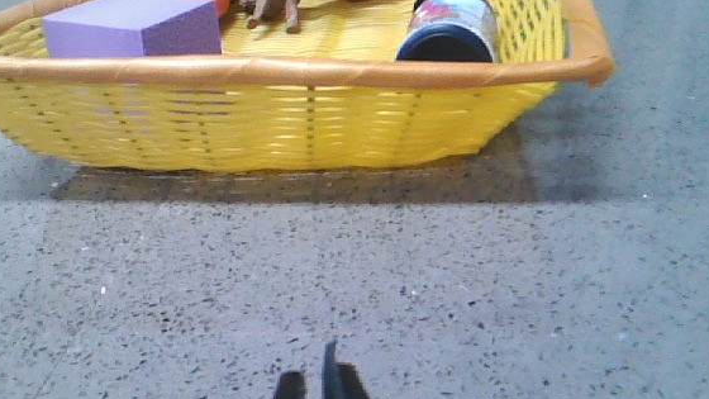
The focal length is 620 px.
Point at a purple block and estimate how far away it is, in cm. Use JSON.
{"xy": [124, 23], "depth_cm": 28.1}
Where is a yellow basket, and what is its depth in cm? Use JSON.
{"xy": [318, 96], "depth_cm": 24.1}
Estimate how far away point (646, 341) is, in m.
0.195
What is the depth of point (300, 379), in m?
0.112
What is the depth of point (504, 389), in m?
0.184
